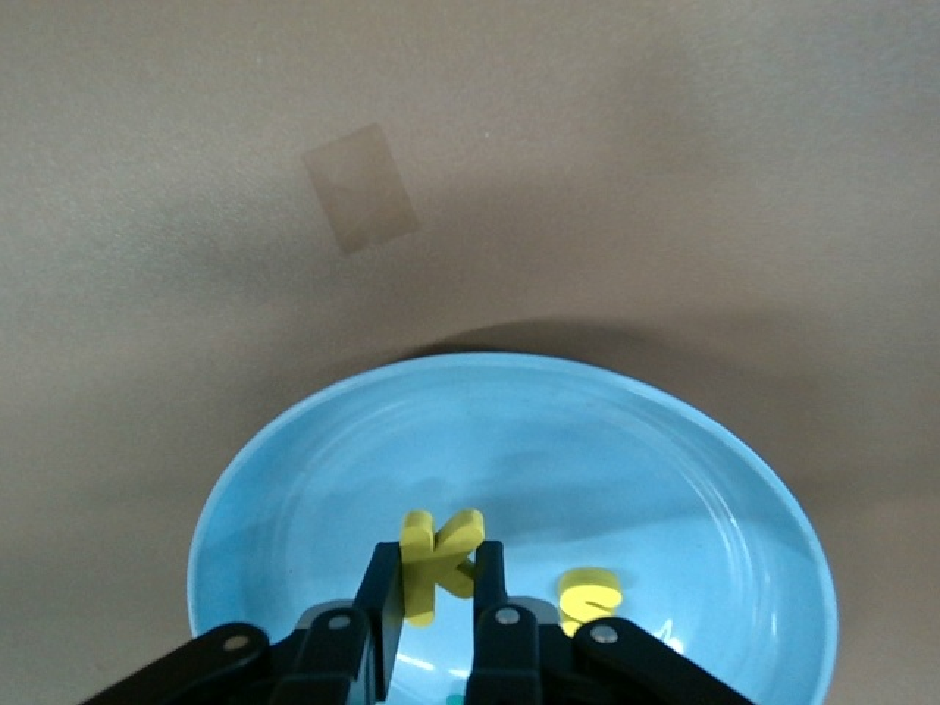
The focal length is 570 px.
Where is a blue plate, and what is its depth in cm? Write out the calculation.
Position in the image: (585, 466)
Edges: (222, 476), (821, 552)
Apparent span = √((821 - 222)² + (552 - 476)²) = 604 px
Actual span ≈ 16.6 cm
Distance from the camera = focal length · actual span / apparent span = 570 · 16.6 / 604 = 15.7 cm
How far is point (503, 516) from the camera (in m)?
0.178
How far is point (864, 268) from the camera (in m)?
0.149
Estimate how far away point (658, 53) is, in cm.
13.7
